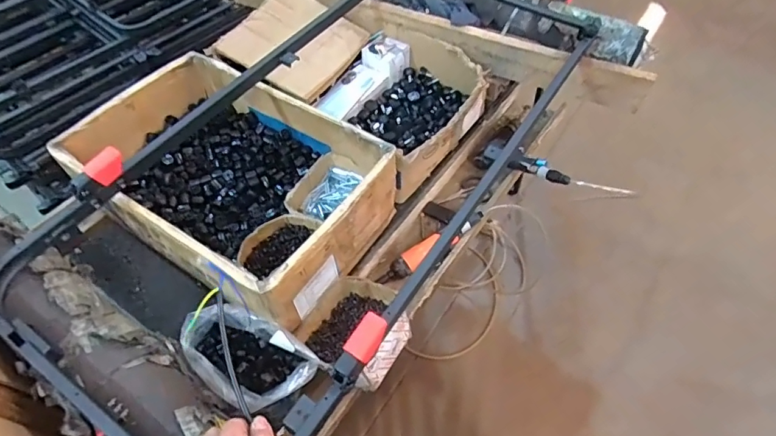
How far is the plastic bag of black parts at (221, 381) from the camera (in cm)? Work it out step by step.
Opposite edges: (188, 313), (293, 393)
True span ≈ 20.2 cm
Apparent span = √((293 - 188)² + (393 - 313)²) = 132 px
Focal length ≈ 470 px
Distance from the camera = focal length · true span / apparent span = 470 · 20.2 / 132 = 71.9 cm
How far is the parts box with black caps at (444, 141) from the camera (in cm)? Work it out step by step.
Opposite edges: (393, 27), (401, 203)
True span ≈ 38.2 cm
Apparent span = √((401 - 393)² + (203 - 27)²) = 176 px
Distance from the camera = focal length · true span / apparent span = 470 · 38.2 / 176 = 102.0 cm
